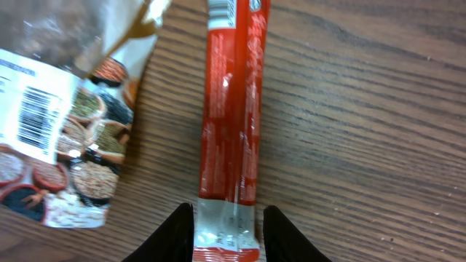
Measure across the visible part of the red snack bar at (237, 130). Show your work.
True span ≈ 2.8 cm
Endpoints: (203, 129), (259, 131)
Apparent span = √((259 - 203)² + (131 - 129)²) = 56 px
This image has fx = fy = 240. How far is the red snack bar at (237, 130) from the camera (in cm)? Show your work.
Distance = focal length · true span / apparent span = 240 · 2.8 / 56 = 12.0 cm
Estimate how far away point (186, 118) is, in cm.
12.6
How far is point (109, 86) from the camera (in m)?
0.106
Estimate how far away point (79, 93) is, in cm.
10.0
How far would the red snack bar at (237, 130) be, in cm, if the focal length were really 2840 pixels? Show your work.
Distance = focal length · true span / apparent span = 2840 · 2.8 / 56 = 142.0 cm
